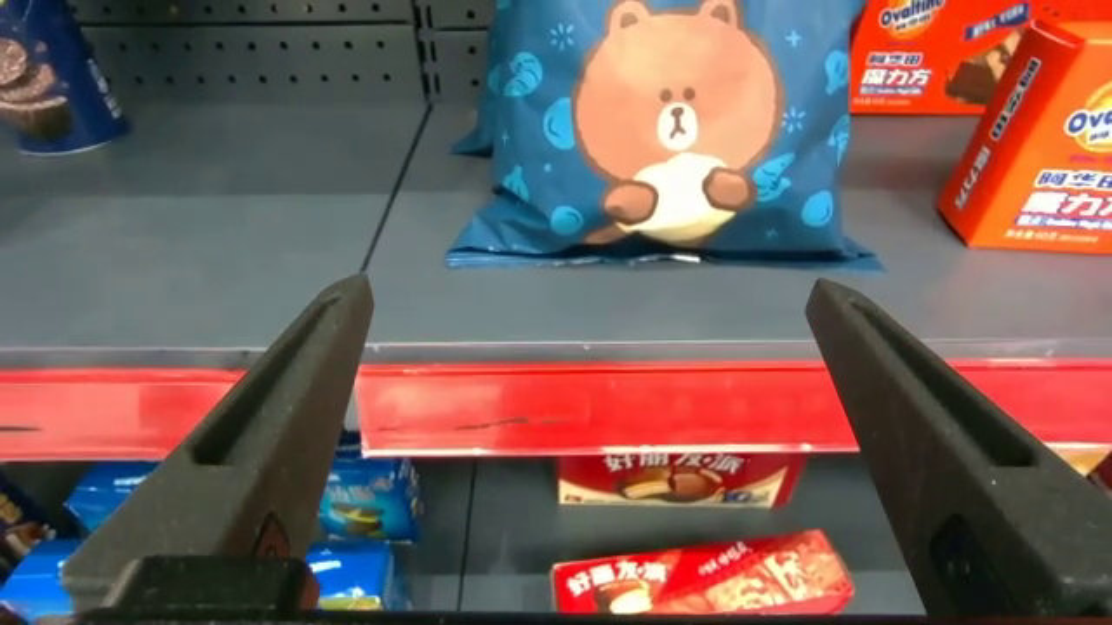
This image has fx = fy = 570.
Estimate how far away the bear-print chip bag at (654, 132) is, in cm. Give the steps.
Actual size: about 15.6 cm
Edge pixels: (497, 133), (848, 132)
Apparent size = sqrt((848 - 497)^2 + (133 - 132)^2) = 351 px
Distance = focal length * actual size / apparent size = 570 * 15.6 / 351 = 25.3 cm
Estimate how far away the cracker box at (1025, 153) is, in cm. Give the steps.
Actual size: about 10.2 cm
Edge pixels: (1025, 35), (1025, 249)
Apparent size = 249 - 35 = 214 px
Distance = focal length * actual size / apparent size = 570 * 10.2 / 214 = 27.2 cm
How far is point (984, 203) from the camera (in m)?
0.28
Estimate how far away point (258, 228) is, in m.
0.32
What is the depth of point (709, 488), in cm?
61.5
